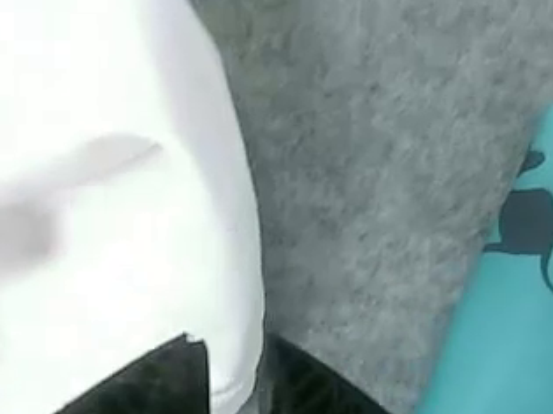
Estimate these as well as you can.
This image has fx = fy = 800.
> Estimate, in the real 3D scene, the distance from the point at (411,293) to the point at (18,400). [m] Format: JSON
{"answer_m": 0.129}
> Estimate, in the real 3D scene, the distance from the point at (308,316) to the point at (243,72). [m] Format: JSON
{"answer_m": 0.081}
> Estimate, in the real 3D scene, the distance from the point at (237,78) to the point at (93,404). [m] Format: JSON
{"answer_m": 0.152}
